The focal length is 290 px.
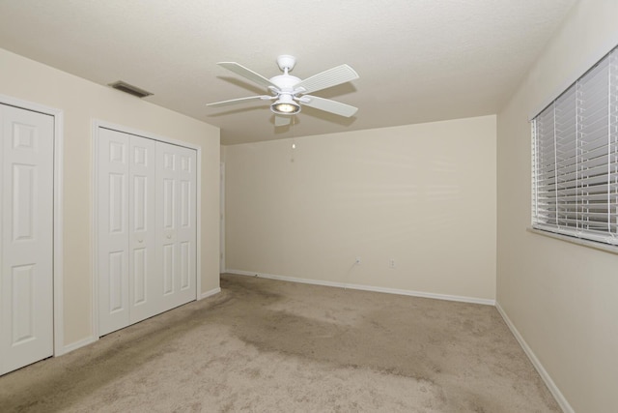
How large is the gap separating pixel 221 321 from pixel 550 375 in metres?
2.97

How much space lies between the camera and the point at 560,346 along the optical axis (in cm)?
194

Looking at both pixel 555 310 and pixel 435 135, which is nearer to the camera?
pixel 555 310

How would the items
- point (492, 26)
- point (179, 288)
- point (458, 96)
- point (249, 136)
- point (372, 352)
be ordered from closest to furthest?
point (492, 26) → point (372, 352) → point (458, 96) → point (179, 288) → point (249, 136)

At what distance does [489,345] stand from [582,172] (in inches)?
71.0

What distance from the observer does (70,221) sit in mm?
2662

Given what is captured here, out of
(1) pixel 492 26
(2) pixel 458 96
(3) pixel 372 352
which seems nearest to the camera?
(1) pixel 492 26

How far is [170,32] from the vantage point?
6.54 feet

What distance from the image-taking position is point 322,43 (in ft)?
6.88

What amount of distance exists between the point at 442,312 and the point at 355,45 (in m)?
3.14

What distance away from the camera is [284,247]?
5.18 m

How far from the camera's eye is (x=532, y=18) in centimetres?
182

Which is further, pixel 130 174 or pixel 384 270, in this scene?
pixel 384 270

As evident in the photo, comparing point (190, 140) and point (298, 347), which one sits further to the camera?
point (190, 140)

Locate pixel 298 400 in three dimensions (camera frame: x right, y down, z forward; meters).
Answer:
(-0.07, 1.30, 1.96)

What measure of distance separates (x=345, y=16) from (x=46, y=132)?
2.60 metres

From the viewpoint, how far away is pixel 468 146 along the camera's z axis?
3947 millimetres

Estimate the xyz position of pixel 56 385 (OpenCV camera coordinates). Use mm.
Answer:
(-1834, 1298, 2127)

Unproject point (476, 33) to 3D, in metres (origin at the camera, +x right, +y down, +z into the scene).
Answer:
(1.13, -1.17, 1.97)

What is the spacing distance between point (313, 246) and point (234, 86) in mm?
2897

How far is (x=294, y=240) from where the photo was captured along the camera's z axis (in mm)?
5094

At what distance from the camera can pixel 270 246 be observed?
5.30 m

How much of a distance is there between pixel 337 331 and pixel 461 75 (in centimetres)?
274
